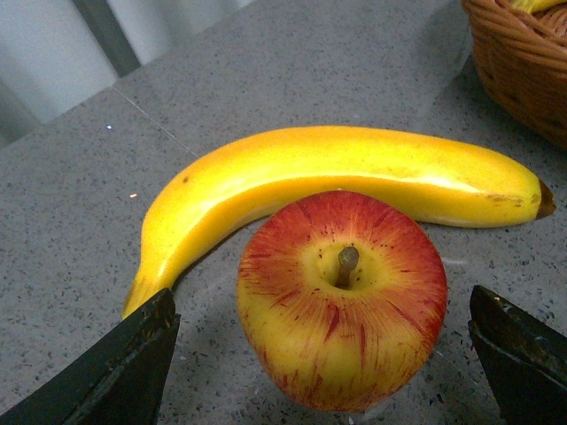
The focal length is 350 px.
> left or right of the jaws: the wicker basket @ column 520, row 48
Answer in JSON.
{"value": "right"}
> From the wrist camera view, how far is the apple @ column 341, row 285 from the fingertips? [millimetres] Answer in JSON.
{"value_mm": 13}
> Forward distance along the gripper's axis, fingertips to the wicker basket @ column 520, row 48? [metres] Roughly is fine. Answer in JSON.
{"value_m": 0.09}
